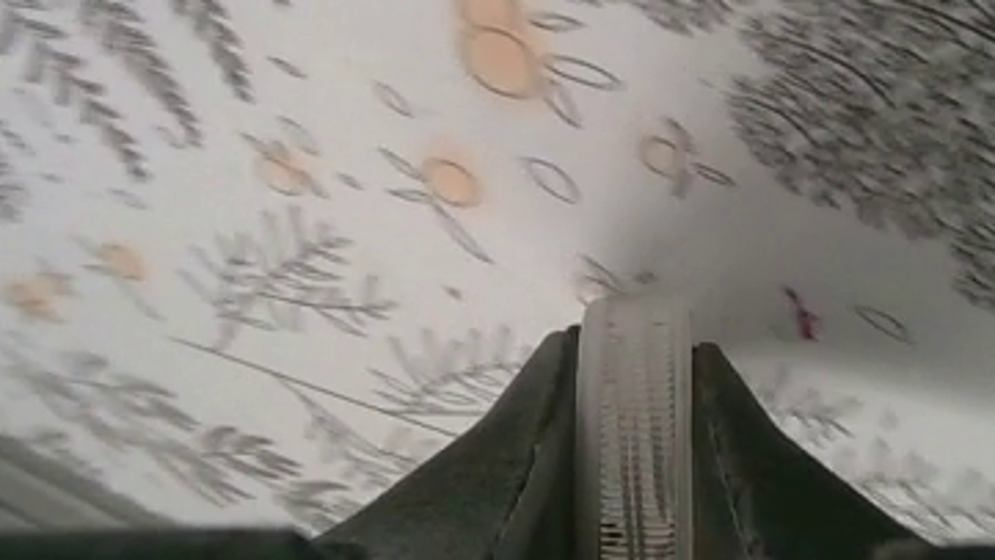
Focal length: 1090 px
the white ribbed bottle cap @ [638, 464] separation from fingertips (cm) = 2.1
